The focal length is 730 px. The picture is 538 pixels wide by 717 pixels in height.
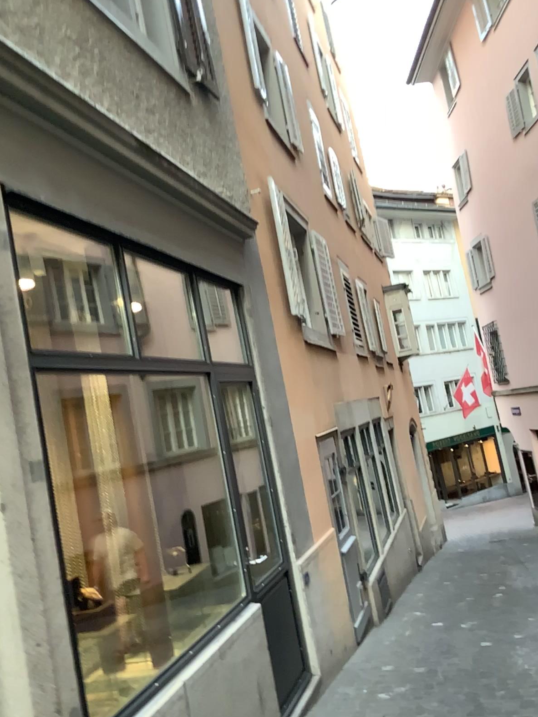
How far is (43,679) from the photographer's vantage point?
254cm

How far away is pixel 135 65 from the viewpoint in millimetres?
4412

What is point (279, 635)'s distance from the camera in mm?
4803

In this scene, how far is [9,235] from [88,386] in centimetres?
158

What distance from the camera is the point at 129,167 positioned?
403 cm

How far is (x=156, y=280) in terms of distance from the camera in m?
4.58

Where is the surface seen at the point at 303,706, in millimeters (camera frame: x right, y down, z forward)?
(233, 2349, 4953)

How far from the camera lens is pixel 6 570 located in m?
2.50

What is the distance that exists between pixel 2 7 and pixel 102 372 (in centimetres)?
165

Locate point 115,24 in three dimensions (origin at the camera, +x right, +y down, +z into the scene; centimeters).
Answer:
(-90, -197, 424)

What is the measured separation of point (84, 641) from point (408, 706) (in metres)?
2.62

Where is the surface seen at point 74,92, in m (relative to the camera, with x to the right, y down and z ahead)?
(-0.94, -1.28, 3.49)

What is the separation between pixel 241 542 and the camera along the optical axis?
15.6 feet

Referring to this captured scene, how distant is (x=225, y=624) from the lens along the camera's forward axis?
4.11 m

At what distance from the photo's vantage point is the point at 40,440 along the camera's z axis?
279 centimetres
